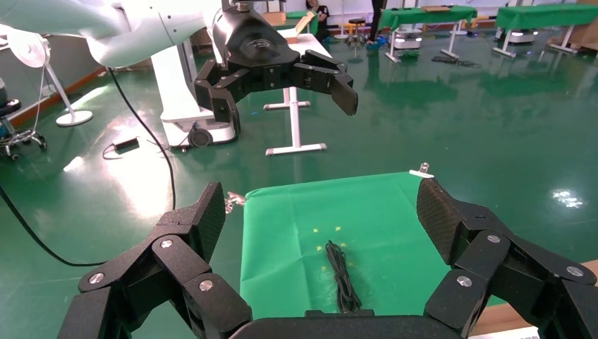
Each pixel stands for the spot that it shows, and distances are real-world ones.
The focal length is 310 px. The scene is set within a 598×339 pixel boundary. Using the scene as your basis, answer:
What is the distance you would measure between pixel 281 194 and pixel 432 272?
0.44 meters

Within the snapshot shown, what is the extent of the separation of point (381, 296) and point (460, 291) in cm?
60.5

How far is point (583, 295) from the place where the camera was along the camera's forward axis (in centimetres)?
7.8

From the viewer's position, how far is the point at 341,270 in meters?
0.66

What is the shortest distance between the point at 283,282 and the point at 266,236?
14.1 cm

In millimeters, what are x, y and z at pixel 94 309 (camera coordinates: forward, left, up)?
(75, 51, -34)

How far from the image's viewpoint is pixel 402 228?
77.6 centimetres

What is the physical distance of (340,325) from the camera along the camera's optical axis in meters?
0.07

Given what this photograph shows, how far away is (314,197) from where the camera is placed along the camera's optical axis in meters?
0.89

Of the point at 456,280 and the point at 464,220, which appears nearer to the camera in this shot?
the point at 456,280

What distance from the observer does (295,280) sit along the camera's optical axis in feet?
2.16

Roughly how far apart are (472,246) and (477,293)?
23mm

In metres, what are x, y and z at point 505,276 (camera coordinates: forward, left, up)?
(0.096, -0.064, -0.033)

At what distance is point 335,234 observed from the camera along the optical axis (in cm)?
76.5

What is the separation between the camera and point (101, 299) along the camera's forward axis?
0.256ft

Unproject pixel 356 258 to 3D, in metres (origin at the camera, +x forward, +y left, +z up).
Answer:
(0.702, -0.126, -0.196)

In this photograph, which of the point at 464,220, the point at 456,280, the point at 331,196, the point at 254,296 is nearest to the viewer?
the point at 456,280

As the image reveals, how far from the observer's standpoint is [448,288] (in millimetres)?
78

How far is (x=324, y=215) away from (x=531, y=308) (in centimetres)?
73.1

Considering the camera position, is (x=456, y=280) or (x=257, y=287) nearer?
(x=456, y=280)

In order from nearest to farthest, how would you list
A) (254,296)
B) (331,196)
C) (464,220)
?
(464,220) < (254,296) < (331,196)

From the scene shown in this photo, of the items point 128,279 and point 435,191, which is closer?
point 128,279
